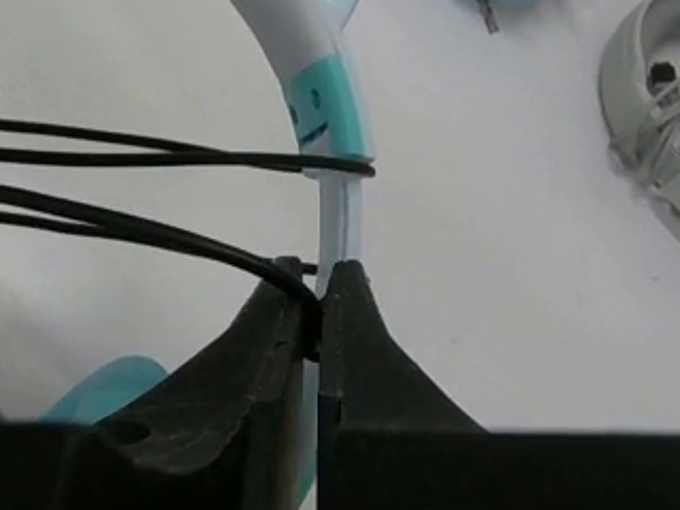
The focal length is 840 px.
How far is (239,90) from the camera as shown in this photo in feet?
1.495

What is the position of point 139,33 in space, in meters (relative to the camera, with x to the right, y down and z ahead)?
(-0.108, -0.119, 0.442)

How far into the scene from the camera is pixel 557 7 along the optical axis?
22.82 inches

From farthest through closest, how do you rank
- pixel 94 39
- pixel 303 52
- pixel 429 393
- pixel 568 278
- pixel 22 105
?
pixel 568 278, pixel 94 39, pixel 22 105, pixel 303 52, pixel 429 393

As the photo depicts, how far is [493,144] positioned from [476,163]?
21mm

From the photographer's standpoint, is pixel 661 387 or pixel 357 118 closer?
pixel 357 118

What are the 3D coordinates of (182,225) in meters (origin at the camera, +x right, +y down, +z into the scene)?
(-0.078, -0.015, 0.418)

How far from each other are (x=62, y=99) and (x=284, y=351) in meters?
0.351

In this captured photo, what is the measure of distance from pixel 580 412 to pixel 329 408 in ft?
1.393

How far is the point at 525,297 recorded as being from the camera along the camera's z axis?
489 mm

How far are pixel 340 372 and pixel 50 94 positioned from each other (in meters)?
0.362

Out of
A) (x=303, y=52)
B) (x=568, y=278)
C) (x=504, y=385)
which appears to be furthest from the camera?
(x=568, y=278)

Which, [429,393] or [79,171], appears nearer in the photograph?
[429,393]

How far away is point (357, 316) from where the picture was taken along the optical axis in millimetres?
113

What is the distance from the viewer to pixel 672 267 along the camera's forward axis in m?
0.543

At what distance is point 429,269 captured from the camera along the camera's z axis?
469 mm

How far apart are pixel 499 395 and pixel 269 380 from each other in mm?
387

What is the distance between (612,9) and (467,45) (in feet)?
0.477

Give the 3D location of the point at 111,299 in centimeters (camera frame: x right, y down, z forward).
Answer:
(-10.6, 2.0, 39.5)

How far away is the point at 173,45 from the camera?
0.448m

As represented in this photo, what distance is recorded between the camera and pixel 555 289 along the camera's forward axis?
49.9 centimetres

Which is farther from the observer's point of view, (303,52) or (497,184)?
(497,184)

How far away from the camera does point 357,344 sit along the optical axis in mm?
102
